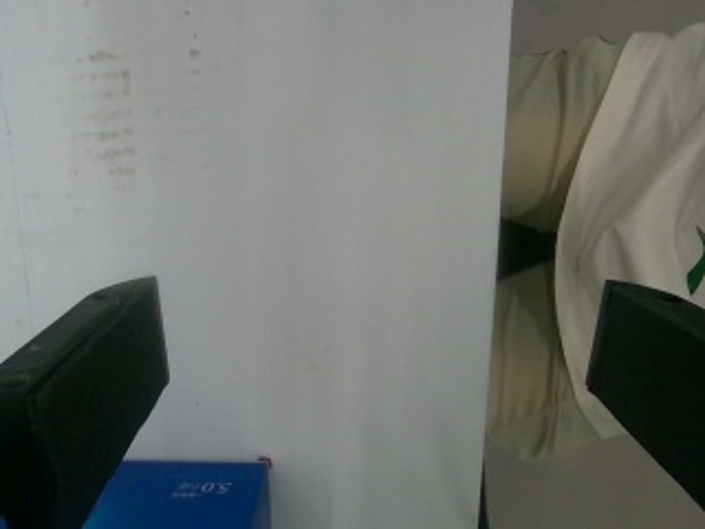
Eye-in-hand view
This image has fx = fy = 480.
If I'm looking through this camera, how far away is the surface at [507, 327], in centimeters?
46.1
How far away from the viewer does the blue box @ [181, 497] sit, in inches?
10.9
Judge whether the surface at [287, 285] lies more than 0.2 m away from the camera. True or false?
True
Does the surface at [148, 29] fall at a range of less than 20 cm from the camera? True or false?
False
